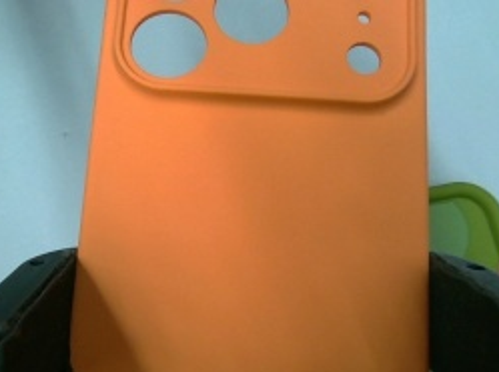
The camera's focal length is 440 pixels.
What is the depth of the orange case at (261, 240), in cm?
8.4
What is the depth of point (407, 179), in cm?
8.3
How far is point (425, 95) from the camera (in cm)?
8.5
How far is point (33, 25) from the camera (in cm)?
19.1
